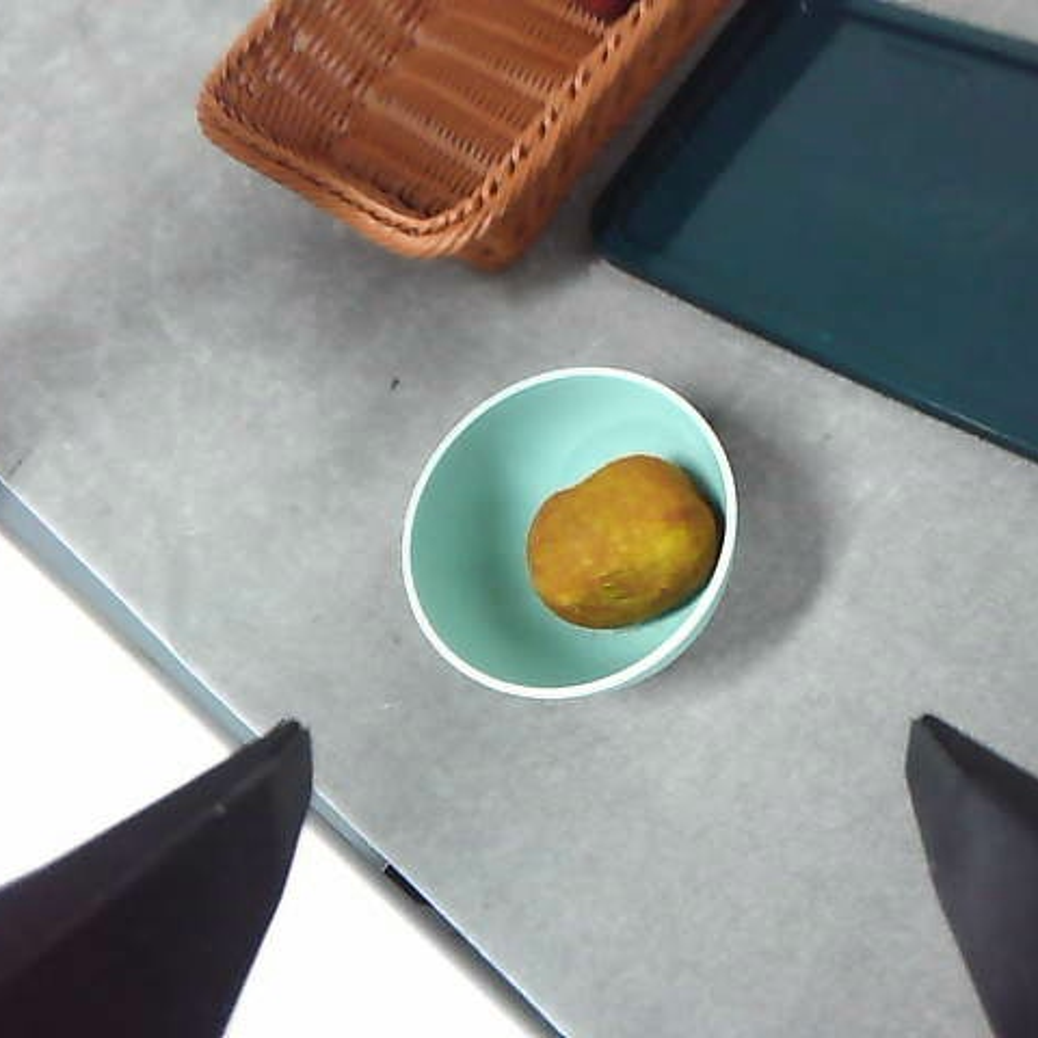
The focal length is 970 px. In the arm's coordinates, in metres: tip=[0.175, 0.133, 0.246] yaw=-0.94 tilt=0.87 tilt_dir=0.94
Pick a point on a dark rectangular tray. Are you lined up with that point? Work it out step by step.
Dark rectangular tray: at (982, 241)
Where the gripper would land if lowered straight down: (838, 894)
Error right in the image ≈ 0.077 m
Error up in the image ≈ 0.233 m
Image right, in the arm's axes = (cos(yaw), sin(yaw)) = (cos(-0.94), sin(-0.94)) = (0.590, -0.808)
Image up, in the arm's axes = (-sin(yaw), cos(yaw)) = (0.808, 0.590)
Move = error right · image right + error up · image up = 0.077 · (0.590, -0.808) + 0.233 · (0.808, 0.590) = (0.234, 0.075) m
New position = tip + move = (0.175, 0.133) + (0.234, 0.075) = (0.409, 0.208) m
Length of the move = √(0.234² + 0.075²) = 0.246 m
Lined up (within 0.02 m)? 0.246 ≥ 0.02, so no
